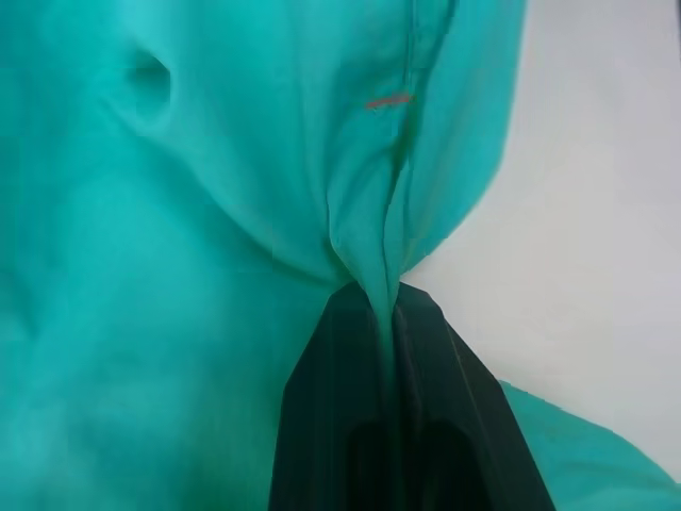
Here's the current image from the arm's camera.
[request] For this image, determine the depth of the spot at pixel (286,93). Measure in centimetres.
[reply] 8.5 centimetres
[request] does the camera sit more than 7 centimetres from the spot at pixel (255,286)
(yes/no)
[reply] Yes
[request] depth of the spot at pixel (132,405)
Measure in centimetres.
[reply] 8.5 centimetres
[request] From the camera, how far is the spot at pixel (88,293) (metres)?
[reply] 0.090 metres
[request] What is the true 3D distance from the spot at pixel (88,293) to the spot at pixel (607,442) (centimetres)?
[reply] 12.4 centimetres
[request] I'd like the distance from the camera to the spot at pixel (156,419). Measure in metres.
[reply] 0.084 metres
